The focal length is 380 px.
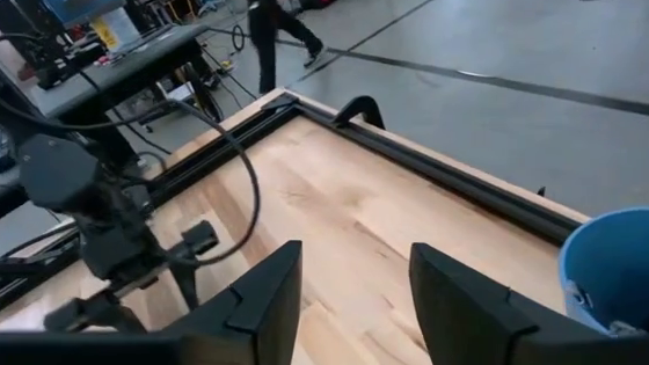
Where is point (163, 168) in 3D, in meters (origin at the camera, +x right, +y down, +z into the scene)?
(-0.311, -0.027, 0.726)

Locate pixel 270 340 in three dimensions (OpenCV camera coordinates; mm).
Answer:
(-10, 29, 69)

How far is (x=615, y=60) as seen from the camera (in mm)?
1960

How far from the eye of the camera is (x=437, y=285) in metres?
0.084

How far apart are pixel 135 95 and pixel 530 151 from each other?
62.14 inches

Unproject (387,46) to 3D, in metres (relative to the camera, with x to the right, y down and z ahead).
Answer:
(0.519, -1.112, 3.125)

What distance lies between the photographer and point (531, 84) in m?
2.061

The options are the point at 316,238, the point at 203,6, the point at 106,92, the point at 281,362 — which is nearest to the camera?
the point at 281,362

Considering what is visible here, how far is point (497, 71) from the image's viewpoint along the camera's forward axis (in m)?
2.277

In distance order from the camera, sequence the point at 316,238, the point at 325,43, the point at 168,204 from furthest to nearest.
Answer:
1. the point at 325,43
2. the point at 168,204
3. the point at 316,238

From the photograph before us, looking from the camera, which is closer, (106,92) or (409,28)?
(106,92)

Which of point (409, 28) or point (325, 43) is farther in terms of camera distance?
point (325, 43)

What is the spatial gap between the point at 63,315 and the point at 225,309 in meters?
0.385

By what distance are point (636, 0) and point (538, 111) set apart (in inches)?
48.49

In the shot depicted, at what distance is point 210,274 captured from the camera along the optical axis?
466 mm

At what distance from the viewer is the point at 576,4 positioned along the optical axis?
8.431ft

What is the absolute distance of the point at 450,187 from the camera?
0.430 metres

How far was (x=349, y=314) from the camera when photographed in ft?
1.154

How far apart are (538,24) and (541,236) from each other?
8.999ft

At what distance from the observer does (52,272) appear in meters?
0.588

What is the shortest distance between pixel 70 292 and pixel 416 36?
306.1 centimetres

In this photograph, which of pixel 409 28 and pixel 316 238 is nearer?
pixel 316 238

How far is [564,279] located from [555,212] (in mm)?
181
